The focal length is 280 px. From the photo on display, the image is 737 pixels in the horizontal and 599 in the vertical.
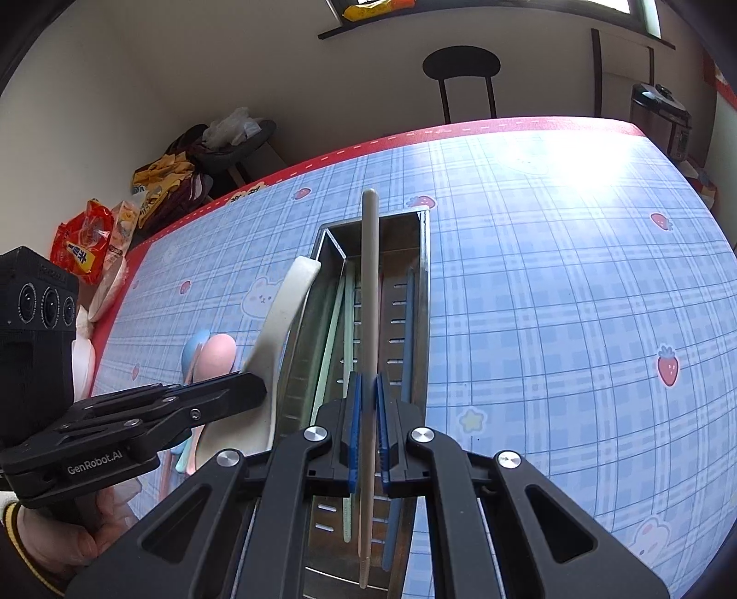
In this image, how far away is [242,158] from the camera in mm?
834

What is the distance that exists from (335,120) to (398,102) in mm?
258

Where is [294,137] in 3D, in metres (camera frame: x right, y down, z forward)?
(-0.301, -0.705, 1.004)

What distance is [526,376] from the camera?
0.515 ft

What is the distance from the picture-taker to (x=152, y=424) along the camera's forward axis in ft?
0.248

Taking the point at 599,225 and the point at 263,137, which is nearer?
the point at 599,225

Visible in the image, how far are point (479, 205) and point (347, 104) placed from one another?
945 millimetres

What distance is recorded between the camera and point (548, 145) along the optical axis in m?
0.254

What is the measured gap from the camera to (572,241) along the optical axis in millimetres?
188

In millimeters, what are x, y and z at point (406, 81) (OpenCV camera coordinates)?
(145, -812, 781)

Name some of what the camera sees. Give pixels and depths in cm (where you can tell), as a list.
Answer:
- snack packets (83, 249)
- metal tray (422, 286): 17.2 cm

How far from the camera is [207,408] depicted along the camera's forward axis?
0.347 ft

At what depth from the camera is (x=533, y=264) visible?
0.193m

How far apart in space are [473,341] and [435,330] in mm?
29

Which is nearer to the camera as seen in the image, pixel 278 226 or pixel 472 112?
pixel 278 226

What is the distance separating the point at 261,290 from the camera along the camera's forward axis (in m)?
0.287

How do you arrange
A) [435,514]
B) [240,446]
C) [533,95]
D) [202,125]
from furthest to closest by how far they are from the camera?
[202,125], [533,95], [240,446], [435,514]

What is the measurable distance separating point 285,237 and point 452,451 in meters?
0.303
